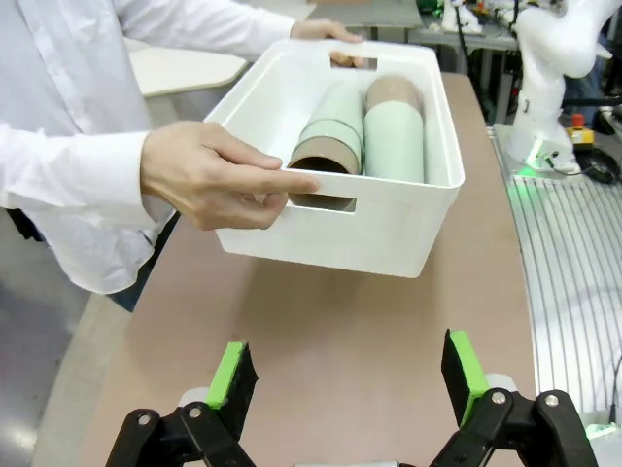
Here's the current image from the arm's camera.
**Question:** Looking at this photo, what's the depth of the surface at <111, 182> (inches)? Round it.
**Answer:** 10in or so.

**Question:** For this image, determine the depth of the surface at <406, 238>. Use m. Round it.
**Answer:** 0.32m, roughly.

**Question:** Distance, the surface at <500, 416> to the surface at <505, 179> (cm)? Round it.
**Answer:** About 87cm.

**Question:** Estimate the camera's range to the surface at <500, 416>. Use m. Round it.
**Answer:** I'd say 0.08m.

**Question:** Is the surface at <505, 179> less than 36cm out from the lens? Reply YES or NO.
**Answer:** NO

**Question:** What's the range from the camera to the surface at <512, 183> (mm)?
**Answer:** It's 784mm away.

